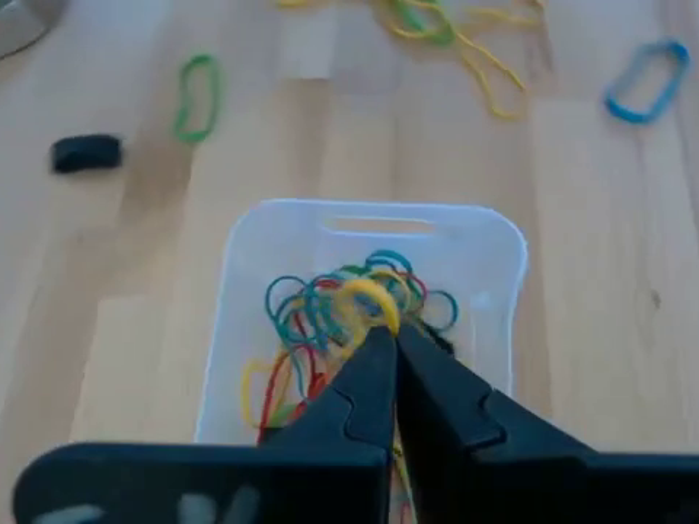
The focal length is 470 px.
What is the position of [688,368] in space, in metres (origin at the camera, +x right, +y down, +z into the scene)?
(0.190, 0.060, 0.267)

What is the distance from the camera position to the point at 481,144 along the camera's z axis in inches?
12.73

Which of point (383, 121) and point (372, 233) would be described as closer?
point (372, 233)

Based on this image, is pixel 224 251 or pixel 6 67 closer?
pixel 224 251

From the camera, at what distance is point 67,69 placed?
1.216 ft

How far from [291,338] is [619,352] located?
0.620ft

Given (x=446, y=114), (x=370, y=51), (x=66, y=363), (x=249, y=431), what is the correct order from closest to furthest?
(x=249, y=431), (x=66, y=363), (x=446, y=114), (x=370, y=51)

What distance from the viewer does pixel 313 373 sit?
0.272 meters

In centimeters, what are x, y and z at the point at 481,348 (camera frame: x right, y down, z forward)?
(7.7, 5.1, 27.8)

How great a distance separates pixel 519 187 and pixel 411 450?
0.261 m

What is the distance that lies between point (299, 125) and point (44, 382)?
238 mm

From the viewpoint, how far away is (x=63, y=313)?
301 mm

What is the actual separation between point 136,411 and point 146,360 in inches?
1.20

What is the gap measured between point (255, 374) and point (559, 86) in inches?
11.20

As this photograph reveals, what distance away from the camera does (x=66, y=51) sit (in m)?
0.377

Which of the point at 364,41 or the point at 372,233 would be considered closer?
the point at 372,233

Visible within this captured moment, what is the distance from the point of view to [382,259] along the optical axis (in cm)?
29.7

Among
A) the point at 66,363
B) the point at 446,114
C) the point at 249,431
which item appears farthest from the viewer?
the point at 446,114

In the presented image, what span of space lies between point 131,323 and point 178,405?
0.204 feet

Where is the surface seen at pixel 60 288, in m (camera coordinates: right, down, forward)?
(-0.193, 0.018, 0.307)

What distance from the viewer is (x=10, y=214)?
0.329 meters

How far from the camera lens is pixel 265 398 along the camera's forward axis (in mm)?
261

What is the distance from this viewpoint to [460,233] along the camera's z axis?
11.93 inches
